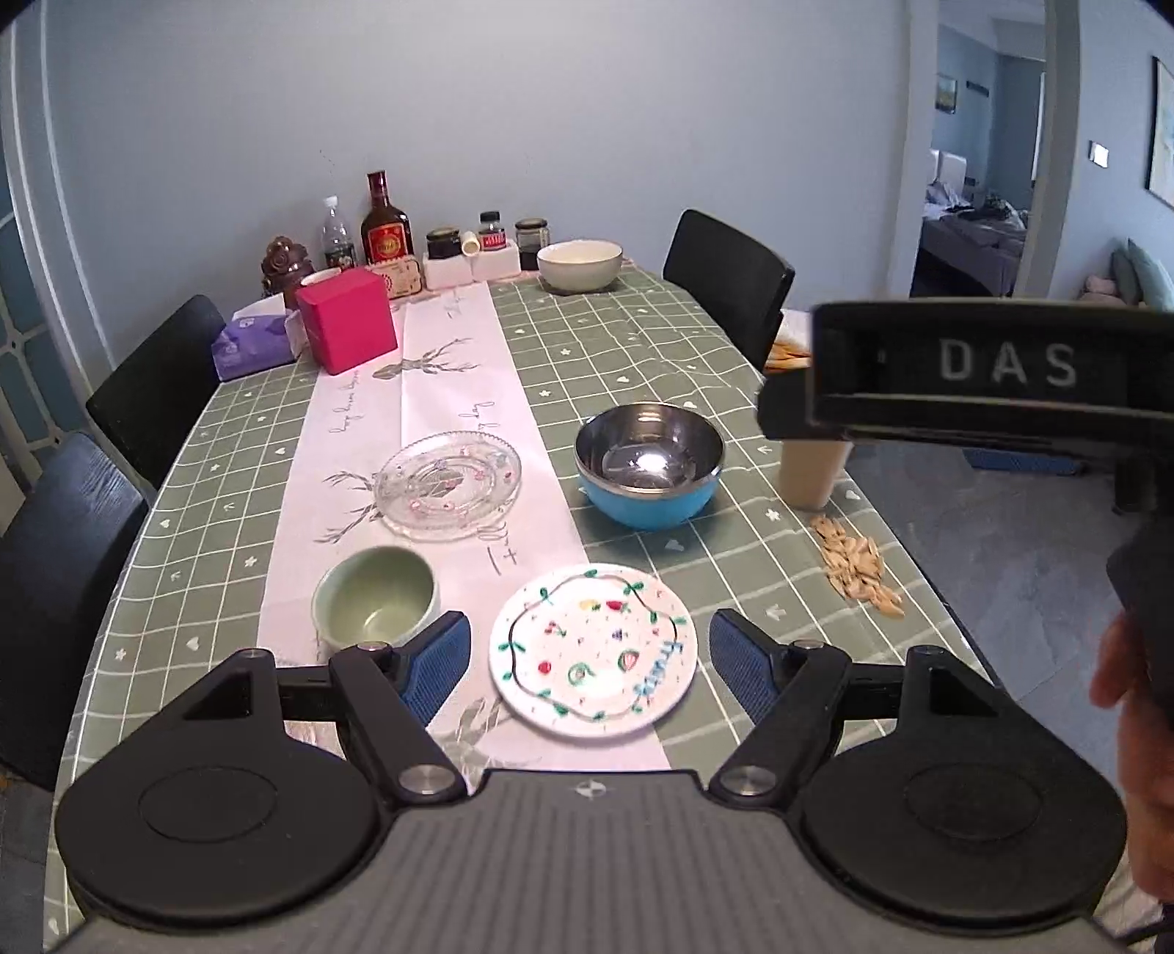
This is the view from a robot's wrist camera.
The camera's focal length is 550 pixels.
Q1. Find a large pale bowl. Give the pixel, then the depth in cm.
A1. (580, 265), 82.7 cm

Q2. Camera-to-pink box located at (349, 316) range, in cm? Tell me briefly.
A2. Close to 70.1 cm.

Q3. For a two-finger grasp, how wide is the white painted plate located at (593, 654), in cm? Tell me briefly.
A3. 14.5 cm

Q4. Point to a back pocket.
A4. No back pocket in view, so I can't say.

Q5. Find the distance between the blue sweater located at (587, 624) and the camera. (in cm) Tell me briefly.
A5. There isn't a blue sweater in this view.

